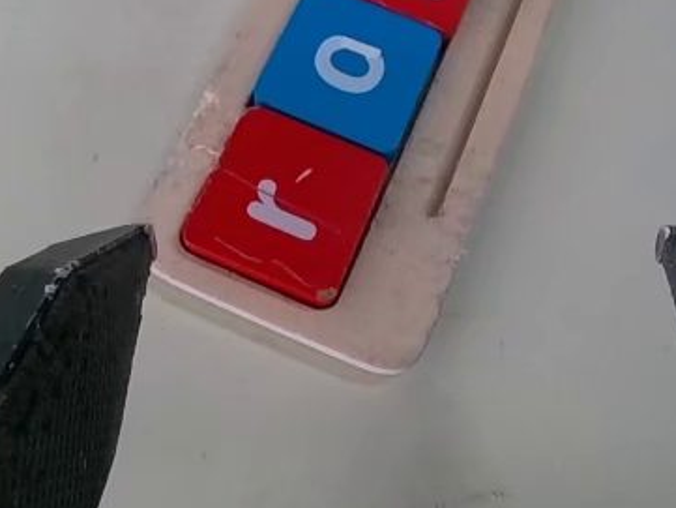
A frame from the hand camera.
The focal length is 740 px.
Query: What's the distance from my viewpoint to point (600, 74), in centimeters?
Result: around 16 cm
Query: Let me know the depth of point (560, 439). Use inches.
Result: around 6 in
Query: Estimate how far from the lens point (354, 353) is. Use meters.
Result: around 0.14 m
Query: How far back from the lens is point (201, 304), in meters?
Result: around 0.14 m
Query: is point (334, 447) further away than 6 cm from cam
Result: yep
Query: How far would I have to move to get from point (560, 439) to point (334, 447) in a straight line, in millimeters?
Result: around 43 mm
